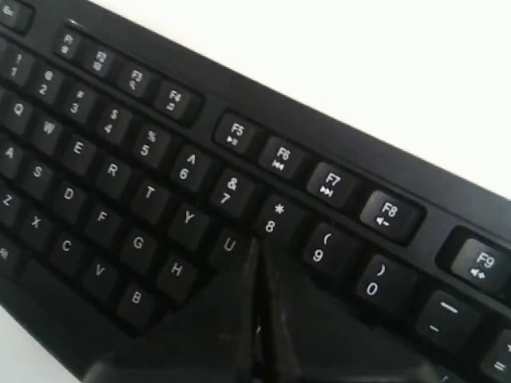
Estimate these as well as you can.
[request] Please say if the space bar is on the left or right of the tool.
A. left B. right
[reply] A
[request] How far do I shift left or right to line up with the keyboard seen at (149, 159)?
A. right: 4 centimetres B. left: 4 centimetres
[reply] B
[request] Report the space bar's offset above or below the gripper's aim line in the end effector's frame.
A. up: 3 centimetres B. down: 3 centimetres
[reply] B
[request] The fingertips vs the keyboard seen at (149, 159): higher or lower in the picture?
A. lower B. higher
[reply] A
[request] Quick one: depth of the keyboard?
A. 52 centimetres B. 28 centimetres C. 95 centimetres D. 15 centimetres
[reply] D
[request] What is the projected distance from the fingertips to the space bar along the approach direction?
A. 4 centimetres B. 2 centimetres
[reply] A
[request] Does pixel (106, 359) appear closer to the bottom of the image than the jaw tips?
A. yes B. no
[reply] A
